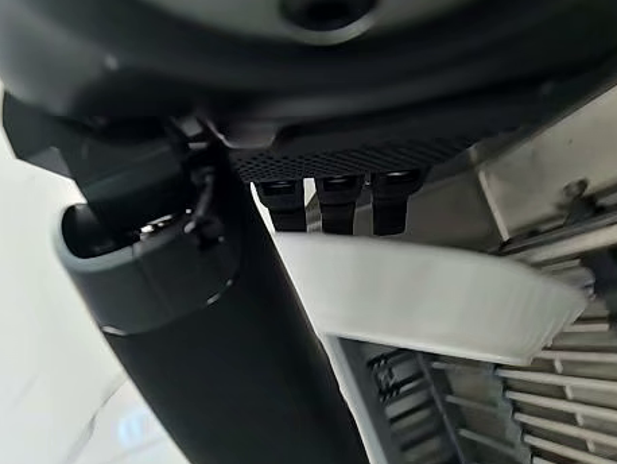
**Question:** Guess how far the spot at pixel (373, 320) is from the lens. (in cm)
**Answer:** 14.0 centimeters

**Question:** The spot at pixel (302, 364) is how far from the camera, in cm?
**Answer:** 6.9 centimeters

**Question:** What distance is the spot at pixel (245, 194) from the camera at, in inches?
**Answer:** 2.7 inches

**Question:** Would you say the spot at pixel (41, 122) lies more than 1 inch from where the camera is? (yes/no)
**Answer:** yes

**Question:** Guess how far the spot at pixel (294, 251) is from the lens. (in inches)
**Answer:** 5.8 inches

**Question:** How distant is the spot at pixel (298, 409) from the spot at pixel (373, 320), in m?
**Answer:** 0.076 meters

